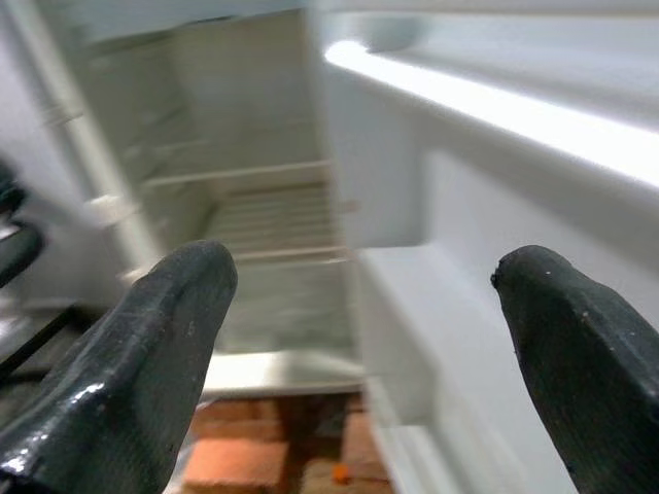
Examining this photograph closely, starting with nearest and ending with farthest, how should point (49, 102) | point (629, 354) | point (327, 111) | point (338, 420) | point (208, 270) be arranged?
point (629, 354), point (208, 270), point (327, 111), point (49, 102), point (338, 420)

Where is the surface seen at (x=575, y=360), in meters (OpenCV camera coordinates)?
(0.043, 0.021, 0.071)

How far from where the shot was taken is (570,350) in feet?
0.23

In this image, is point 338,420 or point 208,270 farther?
point 338,420

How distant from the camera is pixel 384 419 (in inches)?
22.43

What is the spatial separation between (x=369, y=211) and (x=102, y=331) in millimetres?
370

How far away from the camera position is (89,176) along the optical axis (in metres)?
0.55

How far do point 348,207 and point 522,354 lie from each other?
0.34 metres

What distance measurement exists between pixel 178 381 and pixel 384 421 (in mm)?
557

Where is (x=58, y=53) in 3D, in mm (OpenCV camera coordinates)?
(-310, -216, 475)

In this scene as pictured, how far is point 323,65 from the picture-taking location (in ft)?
1.19

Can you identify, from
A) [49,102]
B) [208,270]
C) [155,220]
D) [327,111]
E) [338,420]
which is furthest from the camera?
[338,420]

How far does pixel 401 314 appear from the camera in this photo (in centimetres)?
37.7

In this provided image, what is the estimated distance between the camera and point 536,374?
0.08m

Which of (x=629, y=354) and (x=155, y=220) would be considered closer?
(x=629, y=354)

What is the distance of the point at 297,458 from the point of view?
866 millimetres

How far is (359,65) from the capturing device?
333 mm

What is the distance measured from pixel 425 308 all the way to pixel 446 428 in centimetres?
25.6

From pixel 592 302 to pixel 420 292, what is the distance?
315 mm

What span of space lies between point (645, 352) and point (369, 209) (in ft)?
1.19

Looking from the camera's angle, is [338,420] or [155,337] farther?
[338,420]

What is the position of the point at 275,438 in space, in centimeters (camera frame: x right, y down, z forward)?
(-10.8, 40.8, 84.9)

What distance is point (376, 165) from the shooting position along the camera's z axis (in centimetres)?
39.5
